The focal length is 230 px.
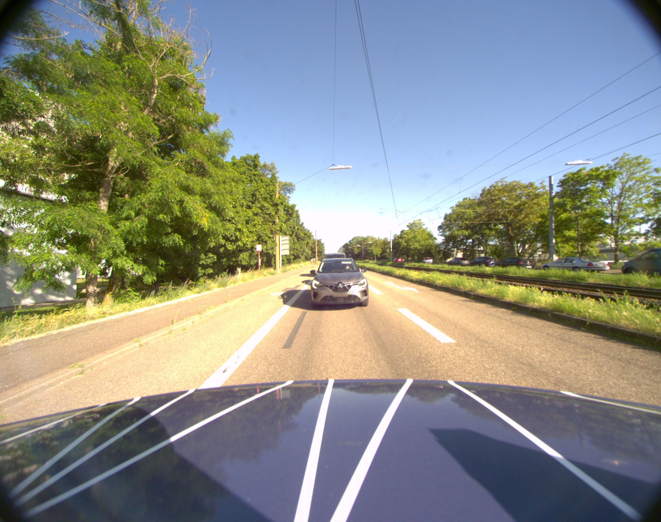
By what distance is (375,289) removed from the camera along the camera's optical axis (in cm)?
1242

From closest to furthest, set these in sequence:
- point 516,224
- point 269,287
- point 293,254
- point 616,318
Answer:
point 616,318
point 269,287
point 516,224
point 293,254

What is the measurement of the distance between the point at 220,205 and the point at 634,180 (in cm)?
3784

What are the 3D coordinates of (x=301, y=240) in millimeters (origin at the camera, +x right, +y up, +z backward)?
(-6443, 4909, -48901)

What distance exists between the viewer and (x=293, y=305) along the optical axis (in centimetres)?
876

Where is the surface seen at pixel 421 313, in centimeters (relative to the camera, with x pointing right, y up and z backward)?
(267, -147, -693)

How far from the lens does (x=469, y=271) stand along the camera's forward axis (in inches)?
865

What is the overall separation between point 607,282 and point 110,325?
20029 millimetres

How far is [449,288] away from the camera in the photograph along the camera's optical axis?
10.3 meters

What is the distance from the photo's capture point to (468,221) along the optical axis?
4318cm

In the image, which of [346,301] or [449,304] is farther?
[449,304]

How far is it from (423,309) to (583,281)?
1127 cm

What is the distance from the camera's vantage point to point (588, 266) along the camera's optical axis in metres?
18.7

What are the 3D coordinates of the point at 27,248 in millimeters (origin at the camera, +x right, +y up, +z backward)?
(-8331, 418, -6358)

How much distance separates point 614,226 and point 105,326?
41211 millimetres

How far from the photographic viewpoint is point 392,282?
15.3 m

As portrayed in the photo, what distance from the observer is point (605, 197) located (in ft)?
75.1

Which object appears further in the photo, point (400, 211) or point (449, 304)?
point (400, 211)

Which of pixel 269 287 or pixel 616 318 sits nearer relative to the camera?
pixel 616 318

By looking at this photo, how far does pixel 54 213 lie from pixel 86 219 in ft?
3.64

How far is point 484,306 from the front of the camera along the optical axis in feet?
24.6

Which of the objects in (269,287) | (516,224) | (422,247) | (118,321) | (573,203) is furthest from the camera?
(422,247)

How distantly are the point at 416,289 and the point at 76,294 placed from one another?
87.8ft
